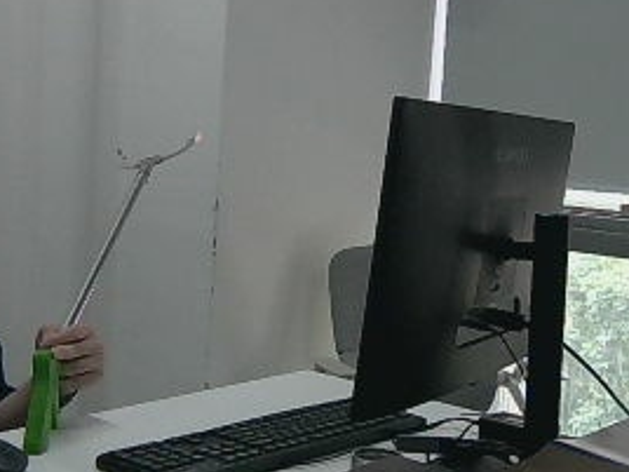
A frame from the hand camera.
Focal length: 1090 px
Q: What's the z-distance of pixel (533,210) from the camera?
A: 135 cm
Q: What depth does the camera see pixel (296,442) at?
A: 138 cm
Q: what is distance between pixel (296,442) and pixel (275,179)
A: 128 cm
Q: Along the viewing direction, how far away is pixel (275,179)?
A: 259 cm
